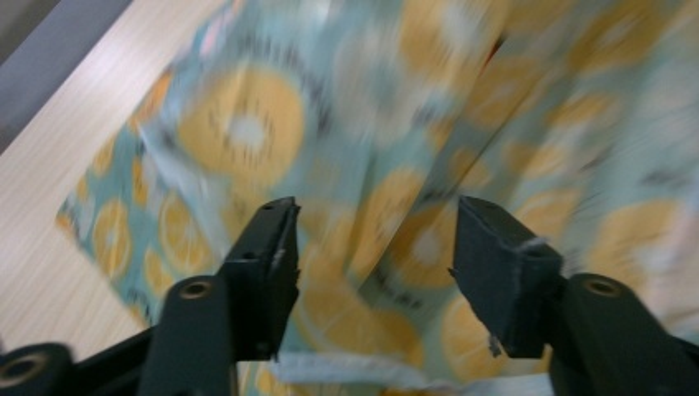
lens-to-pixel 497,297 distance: 7.9 cm
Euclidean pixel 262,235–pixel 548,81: 18.2 cm
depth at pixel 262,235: 8.4 cm
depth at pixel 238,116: 19.5 cm
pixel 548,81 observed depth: 19.2 cm
